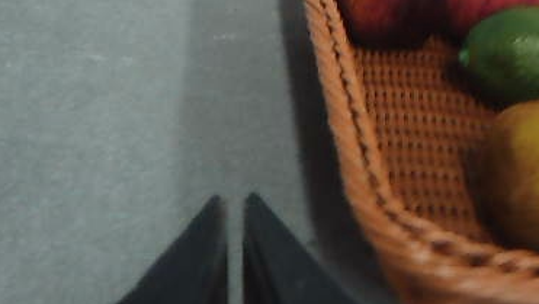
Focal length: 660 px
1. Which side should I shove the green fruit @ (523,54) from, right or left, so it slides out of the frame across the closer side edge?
left
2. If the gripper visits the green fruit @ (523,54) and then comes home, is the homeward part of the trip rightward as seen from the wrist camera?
no
